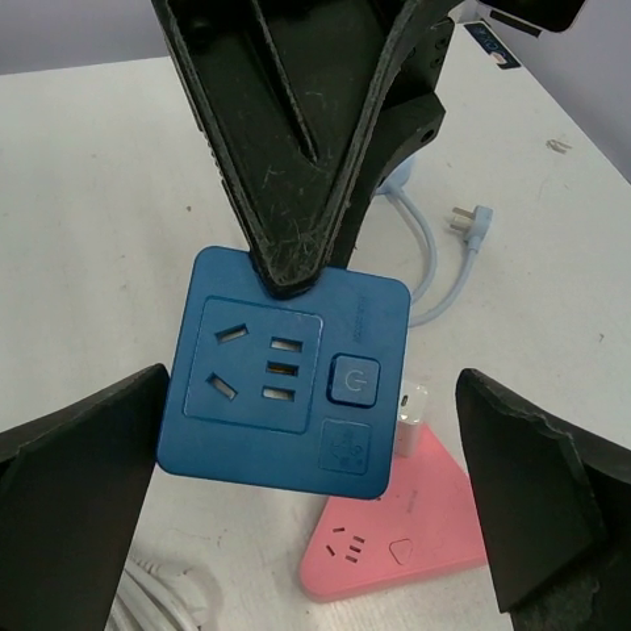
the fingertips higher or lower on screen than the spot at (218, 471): higher
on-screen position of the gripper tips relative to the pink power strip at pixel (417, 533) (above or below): above
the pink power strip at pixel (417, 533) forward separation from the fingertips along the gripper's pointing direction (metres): 0.02
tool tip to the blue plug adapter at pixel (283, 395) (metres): 0.02
